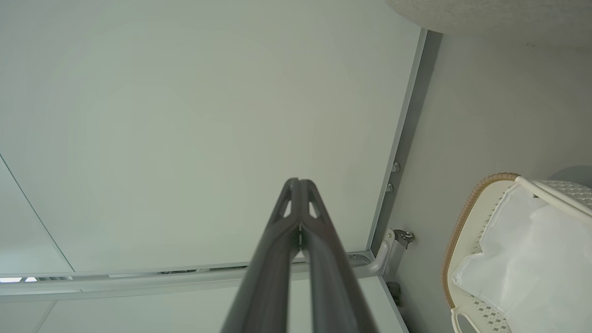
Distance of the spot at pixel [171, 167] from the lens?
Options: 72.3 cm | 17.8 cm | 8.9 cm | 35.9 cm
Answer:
72.3 cm
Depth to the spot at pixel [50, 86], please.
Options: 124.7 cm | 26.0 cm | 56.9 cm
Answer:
56.9 cm
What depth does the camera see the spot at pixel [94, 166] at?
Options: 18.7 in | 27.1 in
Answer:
27.1 in
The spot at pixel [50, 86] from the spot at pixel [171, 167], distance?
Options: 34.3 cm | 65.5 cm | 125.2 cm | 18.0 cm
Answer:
34.3 cm
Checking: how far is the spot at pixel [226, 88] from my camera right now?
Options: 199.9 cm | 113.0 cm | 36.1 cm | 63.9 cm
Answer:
63.9 cm
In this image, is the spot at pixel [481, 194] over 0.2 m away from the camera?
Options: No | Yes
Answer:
Yes
